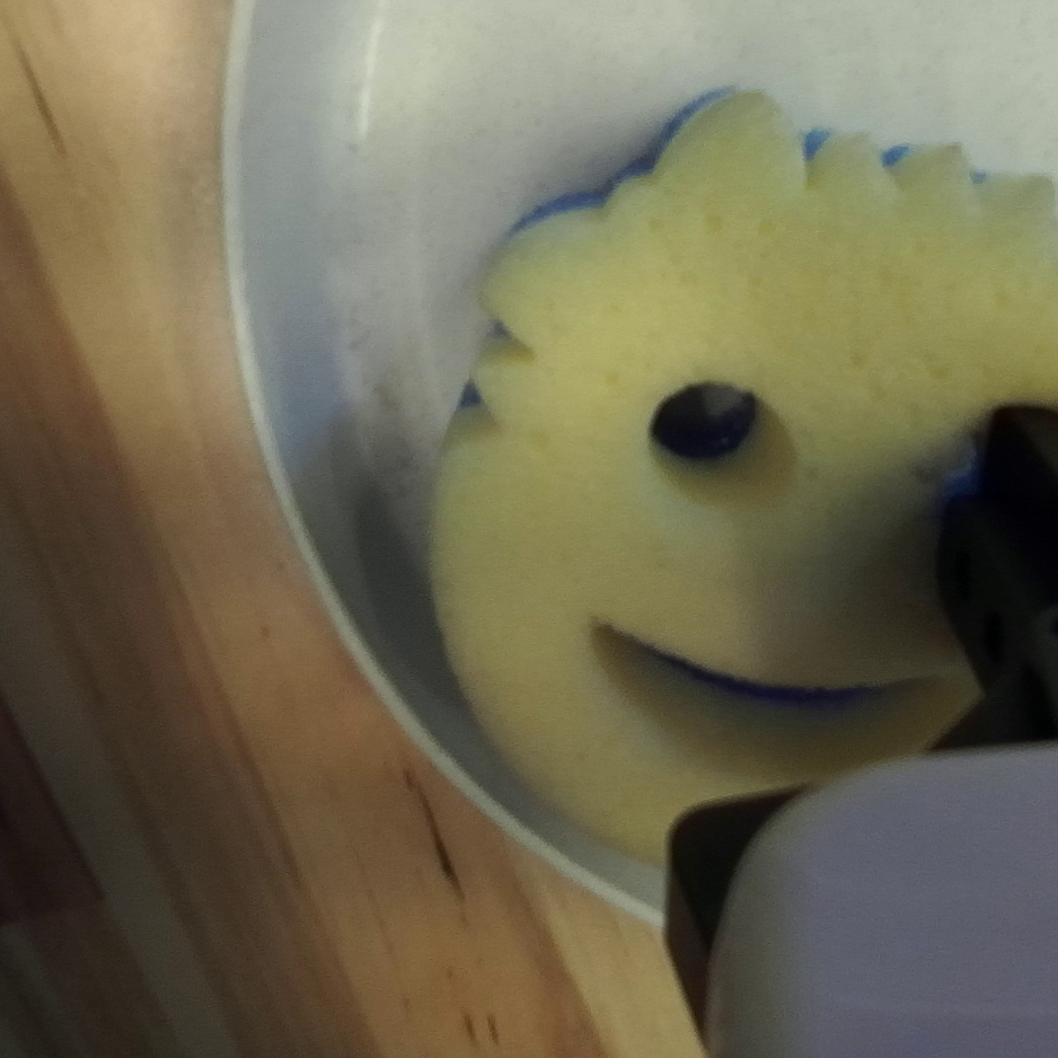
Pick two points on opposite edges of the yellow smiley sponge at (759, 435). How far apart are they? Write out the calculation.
True size ~ 9.9 cm
Endpoints: (546, 797), (929, 148)
Size in the image = sqrt((929 - 546)**2 + (797 - 148)**2) = 754 px
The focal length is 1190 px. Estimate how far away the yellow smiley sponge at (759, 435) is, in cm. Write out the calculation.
Depth = focal length * true size / size in the image = 1190 * 9.9 / 754 = 15.6 cm
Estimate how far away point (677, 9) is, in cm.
16.6
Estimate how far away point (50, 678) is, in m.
0.20
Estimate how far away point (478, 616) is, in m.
0.16
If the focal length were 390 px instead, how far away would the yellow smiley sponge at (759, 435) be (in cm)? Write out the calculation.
Depth = focal length * true size / size in the image = 390 * 9.9 / 754 = 5.1 cm
